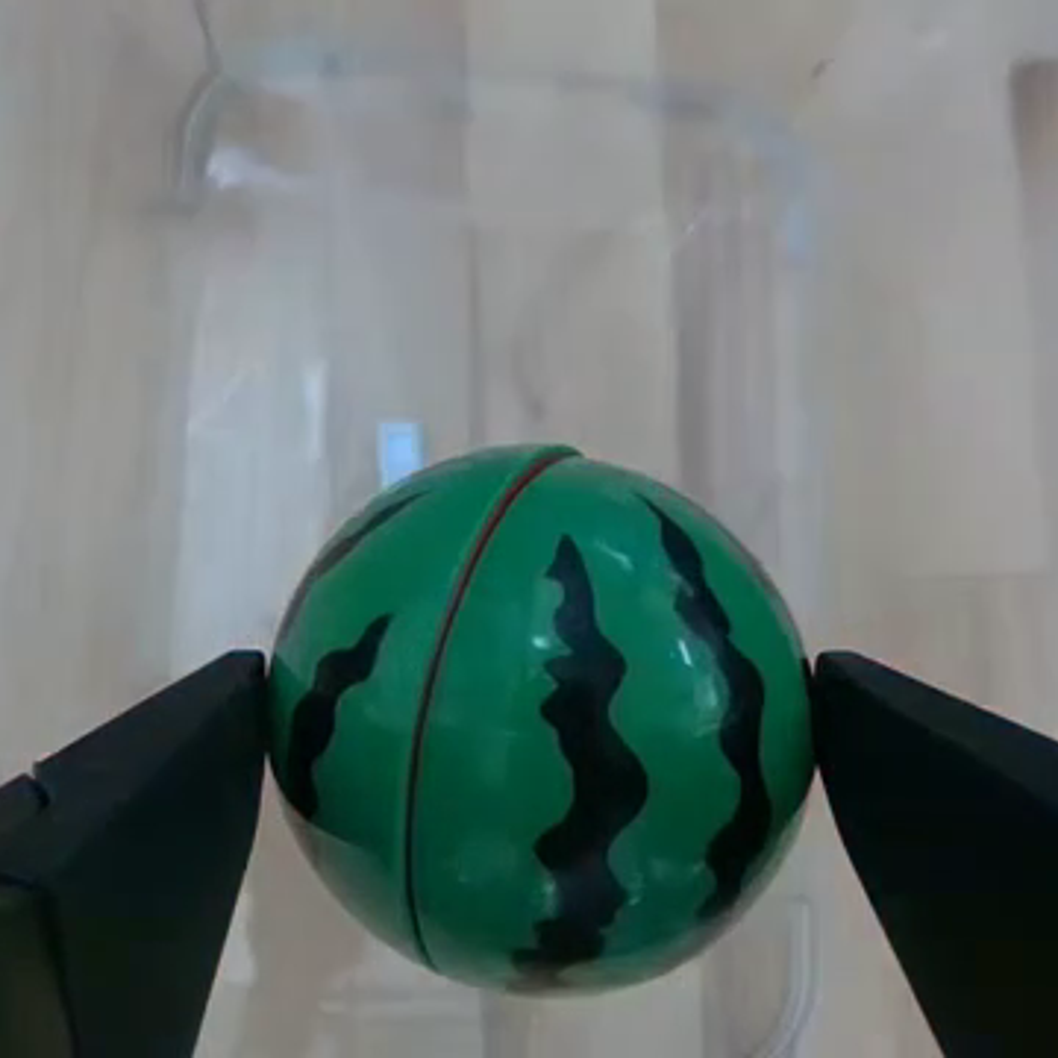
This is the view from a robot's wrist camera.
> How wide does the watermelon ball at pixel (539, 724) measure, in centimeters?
5.5
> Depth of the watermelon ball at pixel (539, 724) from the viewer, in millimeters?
84
